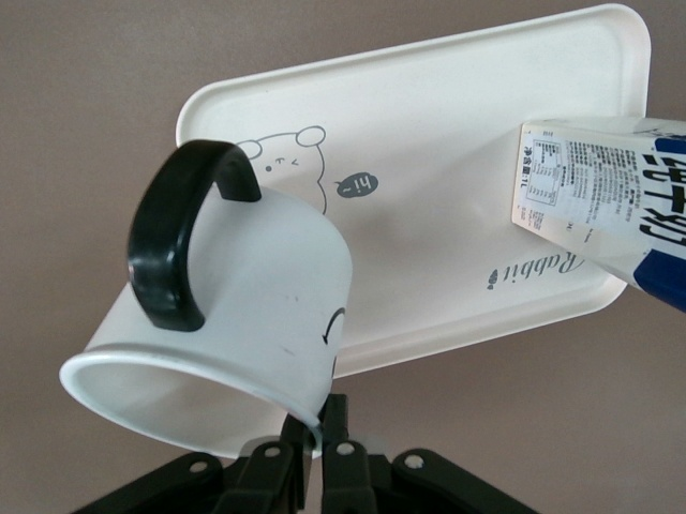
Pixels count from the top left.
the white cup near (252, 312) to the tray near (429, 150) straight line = 0.20 meters.
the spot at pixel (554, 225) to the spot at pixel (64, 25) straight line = 0.31 meters.
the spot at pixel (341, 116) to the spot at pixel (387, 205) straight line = 0.07 meters.
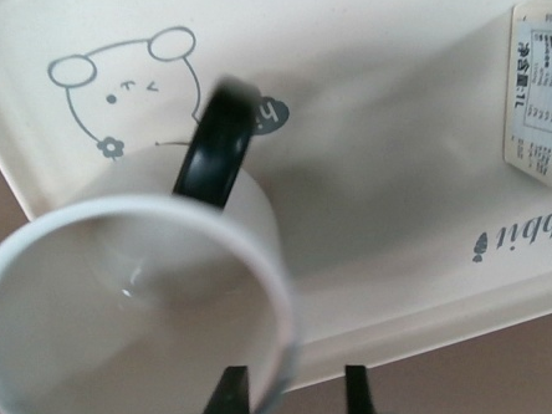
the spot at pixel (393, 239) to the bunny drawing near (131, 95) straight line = 0.14 meters.
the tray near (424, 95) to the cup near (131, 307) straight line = 0.16 meters.
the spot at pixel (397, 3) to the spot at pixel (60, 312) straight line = 0.18 meters.
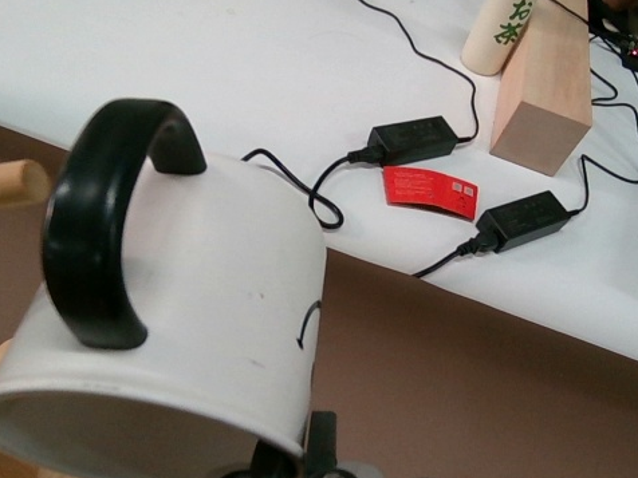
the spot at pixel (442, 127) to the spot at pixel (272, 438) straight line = 0.59 meters.
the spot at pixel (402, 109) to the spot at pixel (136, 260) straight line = 0.64 meters.
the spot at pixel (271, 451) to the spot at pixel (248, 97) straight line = 0.59 meters.
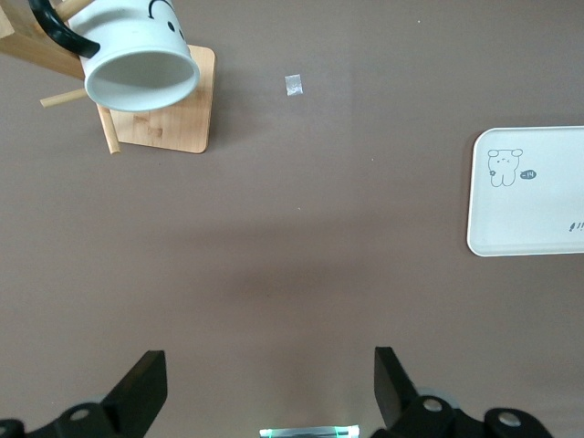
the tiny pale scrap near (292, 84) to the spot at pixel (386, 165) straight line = 0.20 meters.
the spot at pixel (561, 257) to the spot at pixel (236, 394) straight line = 0.65 meters.
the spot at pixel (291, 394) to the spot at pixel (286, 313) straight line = 0.17 meters.
